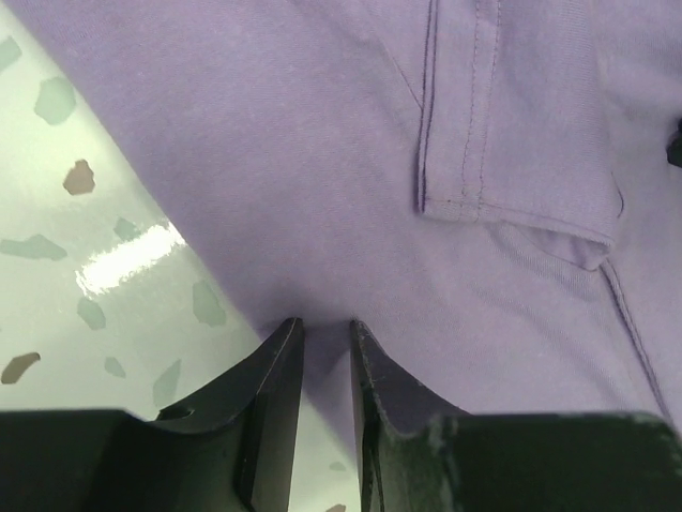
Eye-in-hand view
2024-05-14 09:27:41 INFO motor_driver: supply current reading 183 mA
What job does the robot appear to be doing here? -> Folding or handling a garment
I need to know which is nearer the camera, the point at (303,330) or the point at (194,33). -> point at (194,33)
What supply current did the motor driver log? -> The motor driver logged a supply current of 183 mA.
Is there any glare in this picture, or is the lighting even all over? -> Yes, there is a bright patch of glare on the shiny speckled surface at the left.
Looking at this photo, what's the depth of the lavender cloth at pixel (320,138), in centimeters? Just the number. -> 14
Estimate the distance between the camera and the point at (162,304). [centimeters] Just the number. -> 14
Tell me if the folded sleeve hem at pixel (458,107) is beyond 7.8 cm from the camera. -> Yep.
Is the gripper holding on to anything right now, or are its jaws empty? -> Nothing clearly held; the jaws are apart
